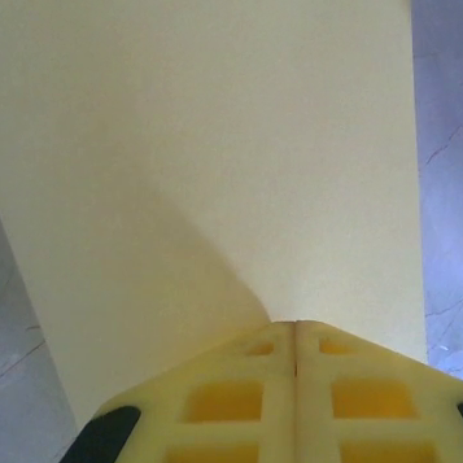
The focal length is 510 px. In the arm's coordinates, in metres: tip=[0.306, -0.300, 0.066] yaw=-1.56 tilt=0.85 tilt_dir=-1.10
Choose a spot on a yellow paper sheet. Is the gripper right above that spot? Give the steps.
Yellow paper sheet: at (170, 25)
Going straight down, the gripper lands at: (162, 287)
Gap right in the picture ~ 0.003 m
Gap up in the picture ~ 0.062 m
Picture right, in the arm's axes = (cos(yaw), sin(yaw)) = (cos(-1.56), sin(-1.56)) = (0.011, -1.000)
Picture up, in the arm's axes = (-sin(yaw), cos(yaw)) = (1.000, 0.011)
Move = gap right * picture right + gap up * picture up = 0.003 * (0.011, -1.000) + 0.062 * (1.000, 0.011) = (0.062, -0.002) m
Target = tip + move = (0.306, -0.300) + (0.062, -0.002) = (0.368, -0.302) m
Length of the move = sqrt(0.062**2 + (-0.002)**2) = 0.062 m
Lined up (within 0.02 m)? 0.062 >= 0.02, so no
